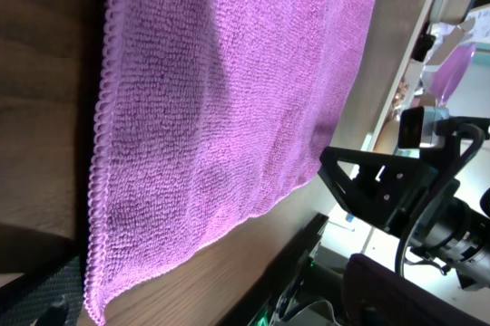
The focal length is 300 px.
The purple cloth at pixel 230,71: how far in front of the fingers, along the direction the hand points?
2.2 inches
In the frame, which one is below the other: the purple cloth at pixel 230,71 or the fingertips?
the fingertips
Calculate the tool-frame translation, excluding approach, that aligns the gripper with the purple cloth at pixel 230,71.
0.3 inches to the right, then 2.1 inches up
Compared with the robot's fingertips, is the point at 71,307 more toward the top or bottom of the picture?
bottom
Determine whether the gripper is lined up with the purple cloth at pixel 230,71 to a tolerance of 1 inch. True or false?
false
